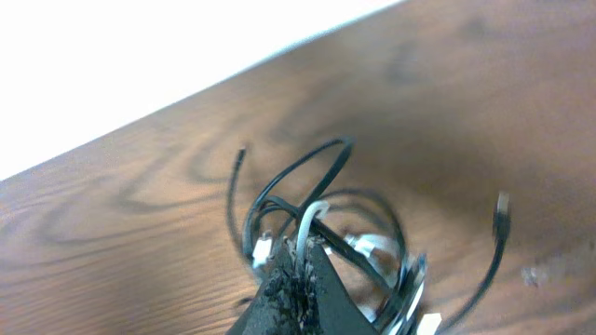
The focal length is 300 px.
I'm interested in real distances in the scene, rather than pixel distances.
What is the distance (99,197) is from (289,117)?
247mm

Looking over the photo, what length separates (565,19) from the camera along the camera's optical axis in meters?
0.298

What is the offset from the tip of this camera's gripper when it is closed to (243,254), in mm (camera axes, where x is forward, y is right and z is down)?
(203, -51, 53)

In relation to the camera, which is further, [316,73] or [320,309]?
[316,73]

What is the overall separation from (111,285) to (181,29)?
0.908 ft

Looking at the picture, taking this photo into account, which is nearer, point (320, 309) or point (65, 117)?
point (320, 309)

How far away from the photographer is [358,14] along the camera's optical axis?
0.350 m

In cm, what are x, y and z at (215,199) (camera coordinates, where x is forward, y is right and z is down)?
(32.4, -8.5, 3.6)

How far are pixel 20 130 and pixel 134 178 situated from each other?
0.137 metres

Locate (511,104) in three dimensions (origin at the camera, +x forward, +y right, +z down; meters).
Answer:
(0.285, 0.206, -0.058)

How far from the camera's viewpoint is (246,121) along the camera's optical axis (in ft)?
1.132

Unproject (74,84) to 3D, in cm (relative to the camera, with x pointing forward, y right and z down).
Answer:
(31.0, -22.9, -8.5)

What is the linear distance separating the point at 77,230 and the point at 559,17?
0.569 meters

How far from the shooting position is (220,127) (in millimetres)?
350

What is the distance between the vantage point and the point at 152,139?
1.207 ft

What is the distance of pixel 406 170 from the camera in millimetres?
289

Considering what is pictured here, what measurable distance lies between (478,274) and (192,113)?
0.338 meters

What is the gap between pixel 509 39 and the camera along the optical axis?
0.999ft

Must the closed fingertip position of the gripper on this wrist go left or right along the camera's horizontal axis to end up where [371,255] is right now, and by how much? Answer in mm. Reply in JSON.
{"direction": "right", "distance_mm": 68}

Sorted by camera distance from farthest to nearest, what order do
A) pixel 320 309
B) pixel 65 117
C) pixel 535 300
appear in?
pixel 65 117, pixel 535 300, pixel 320 309

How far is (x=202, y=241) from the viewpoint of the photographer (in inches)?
12.32

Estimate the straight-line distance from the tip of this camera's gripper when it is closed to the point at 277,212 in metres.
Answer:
0.208

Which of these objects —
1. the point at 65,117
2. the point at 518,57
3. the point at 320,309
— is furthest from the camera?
the point at 65,117

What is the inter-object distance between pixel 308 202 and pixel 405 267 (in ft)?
0.344

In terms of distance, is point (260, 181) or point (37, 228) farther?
point (37, 228)

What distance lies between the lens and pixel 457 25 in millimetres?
322

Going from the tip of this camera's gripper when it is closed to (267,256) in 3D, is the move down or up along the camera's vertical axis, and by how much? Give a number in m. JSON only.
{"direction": "down", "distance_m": 0.052}
